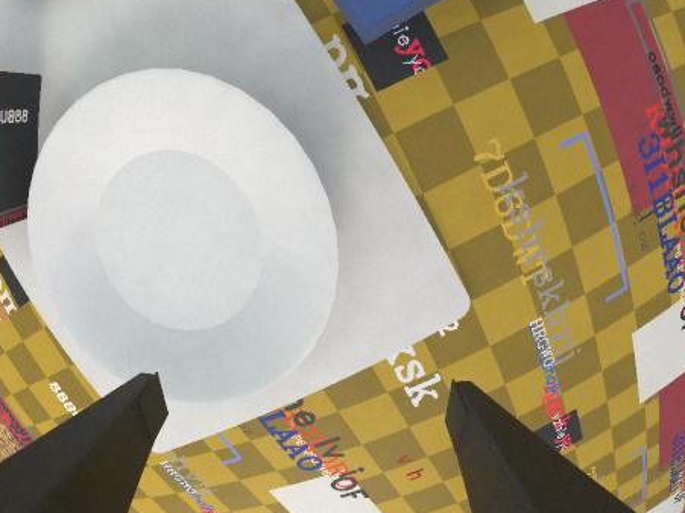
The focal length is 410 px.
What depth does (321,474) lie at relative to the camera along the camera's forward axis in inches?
9.56

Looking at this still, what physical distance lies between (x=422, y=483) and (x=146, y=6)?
1.073ft

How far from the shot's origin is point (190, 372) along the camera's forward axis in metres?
0.200

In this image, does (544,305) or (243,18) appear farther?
(544,305)

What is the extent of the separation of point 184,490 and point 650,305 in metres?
0.347

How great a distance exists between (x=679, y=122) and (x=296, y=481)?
0.329 metres

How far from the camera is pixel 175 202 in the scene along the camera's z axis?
182mm

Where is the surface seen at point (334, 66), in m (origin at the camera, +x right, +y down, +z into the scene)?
(-0.004, -0.084, 0.165)

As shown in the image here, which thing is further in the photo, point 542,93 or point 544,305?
point 544,305

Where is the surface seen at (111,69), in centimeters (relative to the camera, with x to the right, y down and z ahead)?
(-11.7, -9.2, 16.6)

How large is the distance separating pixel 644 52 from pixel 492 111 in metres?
0.103

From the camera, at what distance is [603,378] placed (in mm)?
218

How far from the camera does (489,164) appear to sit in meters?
0.180

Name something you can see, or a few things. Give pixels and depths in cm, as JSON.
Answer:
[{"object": "plate", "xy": [183, 236], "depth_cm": 18.7}]

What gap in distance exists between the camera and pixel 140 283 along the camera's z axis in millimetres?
196

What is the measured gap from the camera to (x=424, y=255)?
19.2 cm

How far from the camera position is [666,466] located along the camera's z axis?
0.832ft
